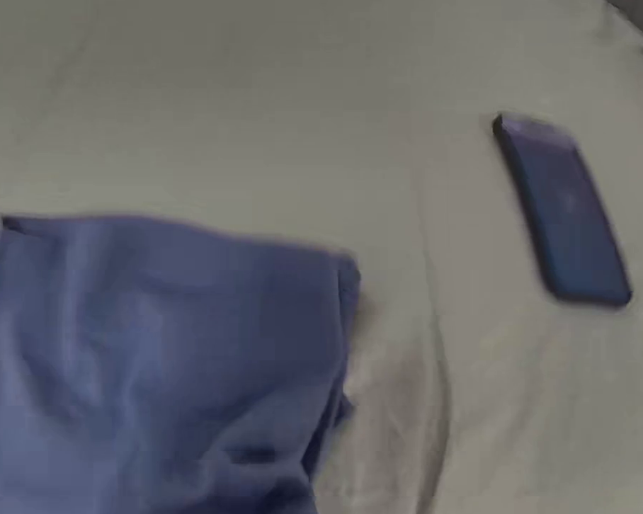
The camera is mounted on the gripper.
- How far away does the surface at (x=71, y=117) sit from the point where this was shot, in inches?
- Approximately 10.2 in
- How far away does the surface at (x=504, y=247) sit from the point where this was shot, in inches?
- Approximately 9.0 in
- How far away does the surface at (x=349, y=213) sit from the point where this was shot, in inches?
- Approximately 8.8 in
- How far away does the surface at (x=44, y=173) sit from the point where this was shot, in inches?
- Approximately 8.9 in
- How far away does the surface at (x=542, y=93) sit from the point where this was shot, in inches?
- Approximately 12.7 in
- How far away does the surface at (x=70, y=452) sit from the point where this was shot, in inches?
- Approximately 5.5 in
